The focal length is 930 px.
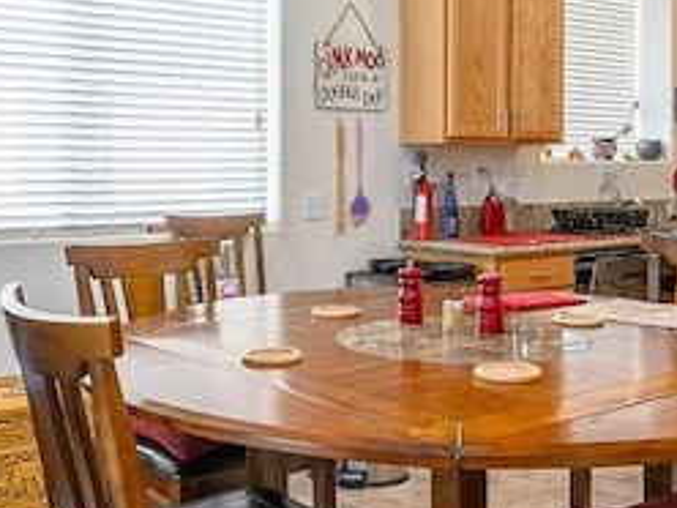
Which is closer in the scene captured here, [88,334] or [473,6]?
[88,334]

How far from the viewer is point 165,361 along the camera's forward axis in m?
1.86

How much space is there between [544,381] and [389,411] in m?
0.33

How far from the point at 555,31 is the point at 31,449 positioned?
9.74 feet

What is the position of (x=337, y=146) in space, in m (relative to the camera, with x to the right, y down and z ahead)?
(0.00, -0.49, 4.14)

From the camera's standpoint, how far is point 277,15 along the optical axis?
3.92m

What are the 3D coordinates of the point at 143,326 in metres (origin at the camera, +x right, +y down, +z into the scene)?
(-0.46, 0.17, 2.27)

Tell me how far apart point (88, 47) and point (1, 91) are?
0.37 meters

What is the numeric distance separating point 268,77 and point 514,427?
282 centimetres

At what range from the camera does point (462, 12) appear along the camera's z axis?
4079 mm

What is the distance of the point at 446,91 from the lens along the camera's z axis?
4097 mm

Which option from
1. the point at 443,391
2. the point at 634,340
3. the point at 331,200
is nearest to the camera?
the point at 443,391

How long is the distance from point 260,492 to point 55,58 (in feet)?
7.08

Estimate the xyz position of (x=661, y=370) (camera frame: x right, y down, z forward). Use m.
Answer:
(0.60, 0.21, 1.74)

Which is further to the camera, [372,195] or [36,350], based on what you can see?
[372,195]

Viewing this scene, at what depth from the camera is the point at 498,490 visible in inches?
139

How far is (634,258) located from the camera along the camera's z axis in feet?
14.5

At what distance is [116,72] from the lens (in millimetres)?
3596

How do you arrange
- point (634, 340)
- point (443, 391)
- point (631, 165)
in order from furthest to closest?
point (631, 165), point (634, 340), point (443, 391)

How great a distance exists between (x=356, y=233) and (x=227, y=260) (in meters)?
0.79

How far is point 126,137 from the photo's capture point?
3.65m

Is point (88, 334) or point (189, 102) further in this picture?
point (189, 102)

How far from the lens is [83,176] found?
3.57m
